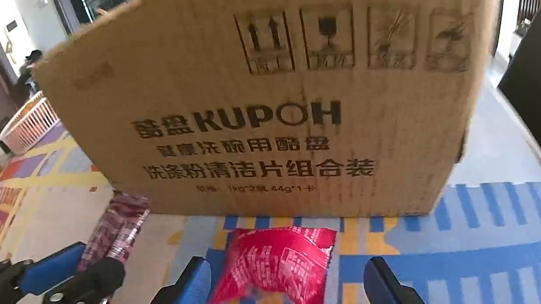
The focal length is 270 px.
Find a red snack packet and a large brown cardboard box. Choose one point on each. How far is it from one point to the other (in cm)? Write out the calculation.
Red snack packet: at (279, 266), depth ≈ 13.8 cm
Large brown cardboard box: at (273, 95), depth ≈ 10.2 cm
Gap in the image plane ≈ 7.7 cm
Depth gap = 13.8 - 10.2 = 3.6 cm
Total distance = √(gap in the image plane² + depth gap²) = √(7.7² + 3.6²) = 8.5 cm
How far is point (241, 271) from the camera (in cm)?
14.2
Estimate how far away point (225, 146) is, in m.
0.13
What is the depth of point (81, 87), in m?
0.10
